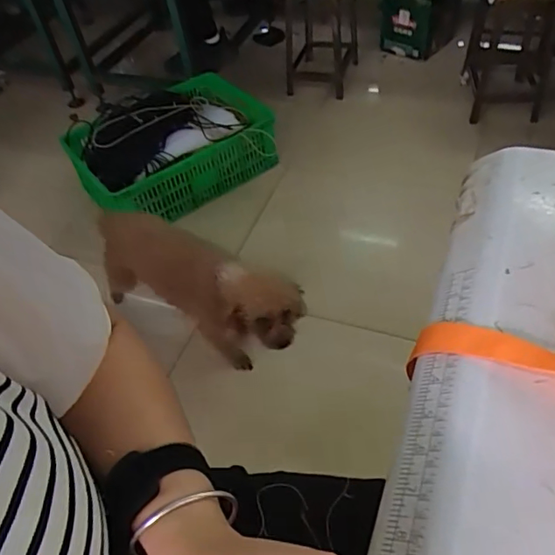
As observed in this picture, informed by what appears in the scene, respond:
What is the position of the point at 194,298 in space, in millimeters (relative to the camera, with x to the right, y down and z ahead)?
(-201, 50, 1254)

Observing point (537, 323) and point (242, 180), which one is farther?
point (242, 180)

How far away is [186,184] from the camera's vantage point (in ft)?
5.415

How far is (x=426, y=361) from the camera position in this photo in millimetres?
360

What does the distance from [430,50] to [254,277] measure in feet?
5.639

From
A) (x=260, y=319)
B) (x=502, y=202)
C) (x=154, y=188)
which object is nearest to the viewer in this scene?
(x=502, y=202)

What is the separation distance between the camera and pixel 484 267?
0.388 metres

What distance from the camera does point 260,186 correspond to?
173.7 cm

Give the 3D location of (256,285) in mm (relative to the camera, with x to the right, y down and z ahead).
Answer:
(-42, 17, 1039)

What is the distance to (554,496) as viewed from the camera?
0.894 ft

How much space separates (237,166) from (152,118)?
32.1 centimetres

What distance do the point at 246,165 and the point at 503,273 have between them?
56.55 inches

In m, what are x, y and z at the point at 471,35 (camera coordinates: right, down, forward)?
(0.809, -1.010, 2.148)

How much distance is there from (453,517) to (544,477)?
0.054 m

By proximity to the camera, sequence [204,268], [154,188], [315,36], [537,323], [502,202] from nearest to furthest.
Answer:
1. [537,323]
2. [502,202]
3. [204,268]
4. [154,188]
5. [315,36]

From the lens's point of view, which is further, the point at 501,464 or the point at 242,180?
the point at 242,180

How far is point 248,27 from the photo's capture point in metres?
2.482

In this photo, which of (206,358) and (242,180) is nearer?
(206,358)

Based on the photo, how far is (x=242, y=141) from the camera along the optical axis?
167.3 cm

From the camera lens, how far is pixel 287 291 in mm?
1028

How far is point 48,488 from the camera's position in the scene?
9.46 inches

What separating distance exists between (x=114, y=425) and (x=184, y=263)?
0.942m

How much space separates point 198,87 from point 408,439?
1.770 m
